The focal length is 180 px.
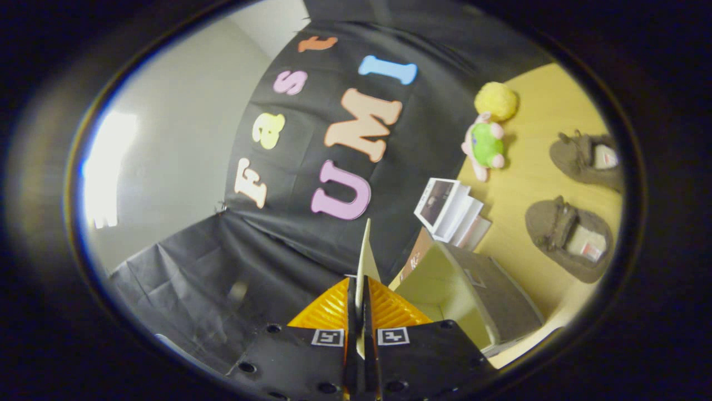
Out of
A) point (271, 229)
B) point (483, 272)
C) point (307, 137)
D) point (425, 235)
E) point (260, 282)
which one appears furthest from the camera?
point (271, 229)

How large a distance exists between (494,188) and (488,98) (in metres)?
0.338

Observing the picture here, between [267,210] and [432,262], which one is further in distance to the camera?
[267,210]

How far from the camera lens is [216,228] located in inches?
37.51

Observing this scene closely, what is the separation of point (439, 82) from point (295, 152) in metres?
0.911

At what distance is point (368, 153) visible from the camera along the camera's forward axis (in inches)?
34.51

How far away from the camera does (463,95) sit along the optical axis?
63.2 cm

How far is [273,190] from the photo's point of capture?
1.057 m

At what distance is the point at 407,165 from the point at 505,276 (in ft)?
2.400

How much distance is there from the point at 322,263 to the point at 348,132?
0.852 m

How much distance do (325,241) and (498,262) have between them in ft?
2.980

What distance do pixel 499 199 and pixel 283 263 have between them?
1.044 metres

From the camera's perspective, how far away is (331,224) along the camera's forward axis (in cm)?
102.4

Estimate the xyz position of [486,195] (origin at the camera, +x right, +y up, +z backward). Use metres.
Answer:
(0.366, 0.042, -0.440)

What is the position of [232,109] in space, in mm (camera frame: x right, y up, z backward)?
(-997, 873, -951)

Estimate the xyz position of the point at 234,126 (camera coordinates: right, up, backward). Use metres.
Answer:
(-0.942, 0.693, -0.988)

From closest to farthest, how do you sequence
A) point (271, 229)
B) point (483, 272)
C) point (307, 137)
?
point (483, 272)
point (307, 137)
point (271, 229)

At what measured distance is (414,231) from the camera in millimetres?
942

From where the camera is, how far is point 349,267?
1004 millimetres

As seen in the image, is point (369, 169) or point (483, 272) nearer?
point (483, 272)

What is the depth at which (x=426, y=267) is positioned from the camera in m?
0.326

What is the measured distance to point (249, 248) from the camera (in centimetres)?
92.6

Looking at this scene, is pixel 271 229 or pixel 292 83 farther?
pixel 271 229
